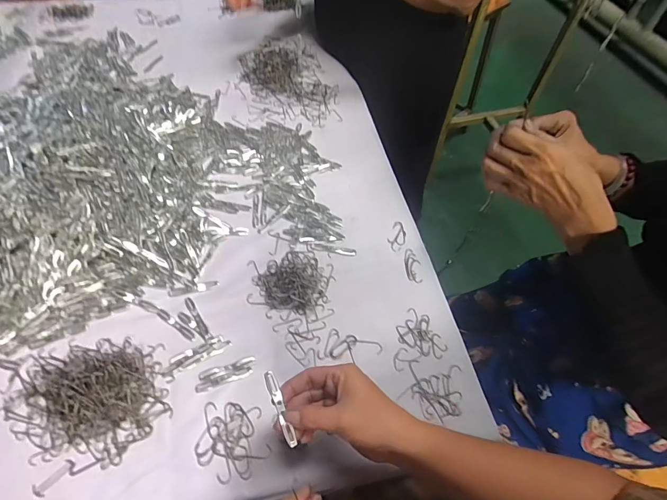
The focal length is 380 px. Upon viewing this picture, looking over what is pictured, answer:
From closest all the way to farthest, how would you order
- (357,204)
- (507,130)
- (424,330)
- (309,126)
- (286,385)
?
(286,385), (507,130), (424,330), (357,204), (309,126)

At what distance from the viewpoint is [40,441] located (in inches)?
16.97

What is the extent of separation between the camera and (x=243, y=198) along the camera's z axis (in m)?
0.648

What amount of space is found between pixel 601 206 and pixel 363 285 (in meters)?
0.303

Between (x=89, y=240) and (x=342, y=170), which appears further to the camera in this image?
(x=342, y=170)

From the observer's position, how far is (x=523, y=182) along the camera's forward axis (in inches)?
15.95

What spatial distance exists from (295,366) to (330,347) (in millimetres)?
51

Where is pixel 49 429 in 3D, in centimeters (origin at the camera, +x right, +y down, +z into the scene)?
(-32.7, 20.7, 43.7)

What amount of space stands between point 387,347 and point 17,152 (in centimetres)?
63.8

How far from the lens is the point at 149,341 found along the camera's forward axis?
1.643 ft

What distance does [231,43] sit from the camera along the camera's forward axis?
910 millimetres

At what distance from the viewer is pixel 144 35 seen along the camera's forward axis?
919 mm

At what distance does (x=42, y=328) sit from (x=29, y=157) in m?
0.271

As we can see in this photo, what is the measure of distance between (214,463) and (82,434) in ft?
0.511

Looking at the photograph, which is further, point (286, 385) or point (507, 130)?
point (507, 130)

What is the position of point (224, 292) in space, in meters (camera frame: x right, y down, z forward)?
(-0.156, 0.061, 0.545)

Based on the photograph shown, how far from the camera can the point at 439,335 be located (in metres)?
0.515

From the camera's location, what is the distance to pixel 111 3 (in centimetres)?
100.4

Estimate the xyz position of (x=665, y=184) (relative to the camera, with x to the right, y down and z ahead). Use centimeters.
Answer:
(52.6, -10.3, 60.0)

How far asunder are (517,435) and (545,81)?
1.308 m

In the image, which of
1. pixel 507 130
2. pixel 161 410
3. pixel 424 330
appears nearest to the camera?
pixel 507 130

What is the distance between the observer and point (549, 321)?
1.986ft

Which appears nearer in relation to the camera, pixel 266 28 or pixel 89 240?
pixel 89 240
